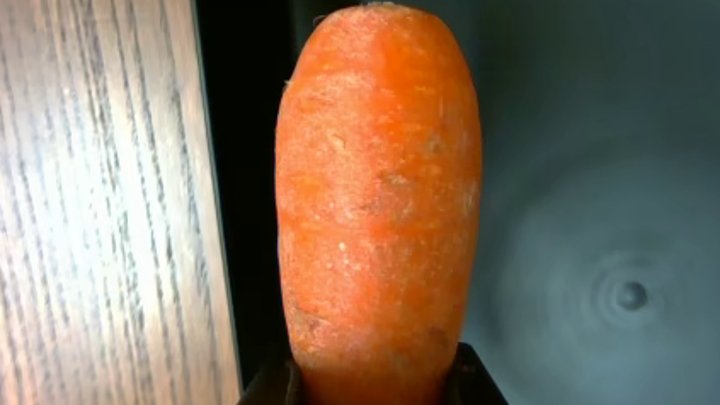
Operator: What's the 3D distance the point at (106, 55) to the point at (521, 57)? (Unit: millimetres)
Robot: Just about 107 millimetres.
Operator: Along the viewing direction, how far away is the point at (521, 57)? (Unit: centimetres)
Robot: Roughly 13.5 centimetres from the viewpoint.
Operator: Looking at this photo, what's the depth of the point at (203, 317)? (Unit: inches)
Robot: Estimated at 6.1 inches.
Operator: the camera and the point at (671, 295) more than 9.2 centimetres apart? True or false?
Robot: true
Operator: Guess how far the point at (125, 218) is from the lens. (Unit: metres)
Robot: 0.152 metres from the camera.
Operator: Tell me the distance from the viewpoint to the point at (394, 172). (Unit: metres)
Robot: I'd say 0.069 metres.
